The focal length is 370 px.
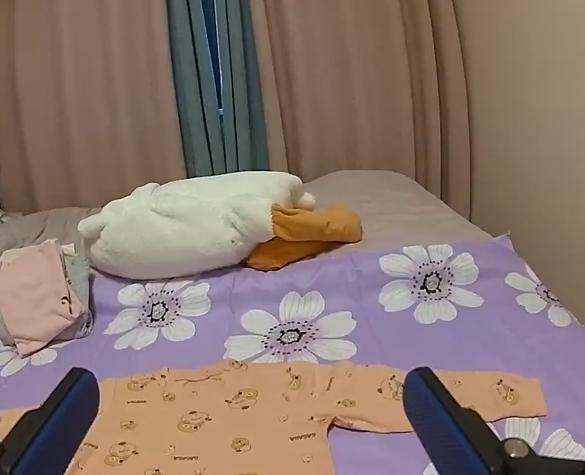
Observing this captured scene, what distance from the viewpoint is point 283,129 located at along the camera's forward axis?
1433 millimetres

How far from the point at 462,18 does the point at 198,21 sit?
1137 millimetres

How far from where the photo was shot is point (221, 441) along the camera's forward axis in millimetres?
406

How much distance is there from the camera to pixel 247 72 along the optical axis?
1.342 meters

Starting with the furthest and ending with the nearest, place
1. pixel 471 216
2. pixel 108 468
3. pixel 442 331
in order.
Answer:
pixel 471 216, pixel 442 331, pixel 108 468

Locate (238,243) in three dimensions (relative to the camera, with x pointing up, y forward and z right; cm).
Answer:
(-1.1, 73.8, -11.0)

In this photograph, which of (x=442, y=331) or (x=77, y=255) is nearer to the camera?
(x=442, y=331)

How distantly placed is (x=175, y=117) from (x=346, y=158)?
723 mm

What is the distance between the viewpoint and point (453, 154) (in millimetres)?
1463

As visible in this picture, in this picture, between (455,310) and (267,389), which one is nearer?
(267,389)

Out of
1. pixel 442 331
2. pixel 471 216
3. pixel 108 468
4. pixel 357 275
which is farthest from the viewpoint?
pixel 471 216

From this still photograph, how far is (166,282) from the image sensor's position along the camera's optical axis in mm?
758

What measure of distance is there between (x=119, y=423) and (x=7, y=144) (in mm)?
1617

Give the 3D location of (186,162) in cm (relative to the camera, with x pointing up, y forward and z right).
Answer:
(32.1, 146.8, -43.9)

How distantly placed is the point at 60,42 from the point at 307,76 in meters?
1.121

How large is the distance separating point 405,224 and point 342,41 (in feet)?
2.765

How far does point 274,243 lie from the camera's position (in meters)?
0.762

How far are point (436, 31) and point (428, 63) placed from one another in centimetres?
16.5

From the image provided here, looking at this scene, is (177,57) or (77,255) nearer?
(77,255)

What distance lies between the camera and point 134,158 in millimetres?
1440

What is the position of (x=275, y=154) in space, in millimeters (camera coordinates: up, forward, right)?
(332, 1438, -64)

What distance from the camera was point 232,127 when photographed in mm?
1404

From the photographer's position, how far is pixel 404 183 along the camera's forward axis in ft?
4.205
